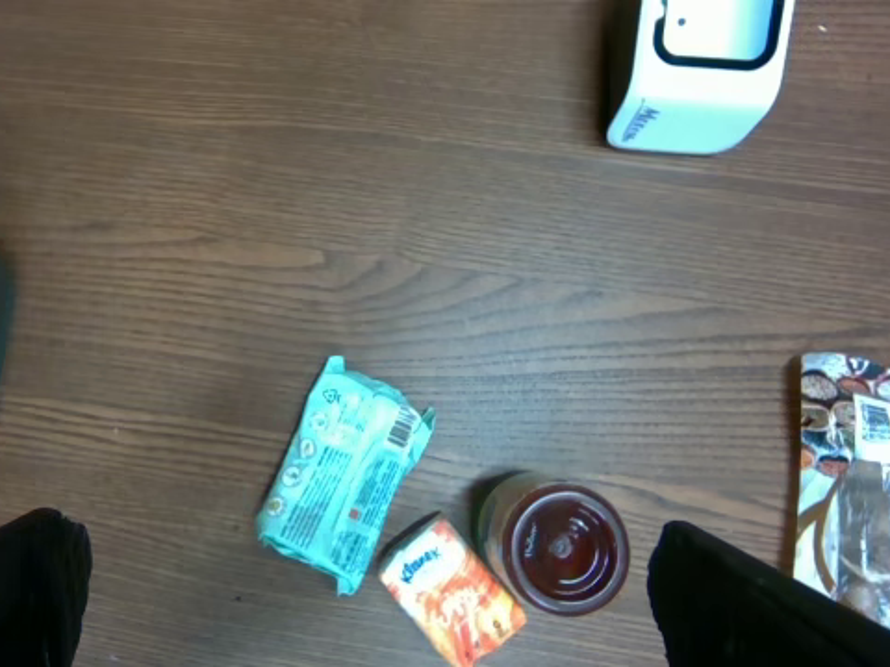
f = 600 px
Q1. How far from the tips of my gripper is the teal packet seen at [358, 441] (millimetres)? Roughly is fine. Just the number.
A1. 271

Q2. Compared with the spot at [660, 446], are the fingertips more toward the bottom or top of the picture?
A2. bottom

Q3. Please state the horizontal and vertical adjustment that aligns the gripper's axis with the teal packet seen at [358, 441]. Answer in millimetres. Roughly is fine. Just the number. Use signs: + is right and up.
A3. [-3, -146]

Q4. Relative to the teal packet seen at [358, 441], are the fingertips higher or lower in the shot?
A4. lower

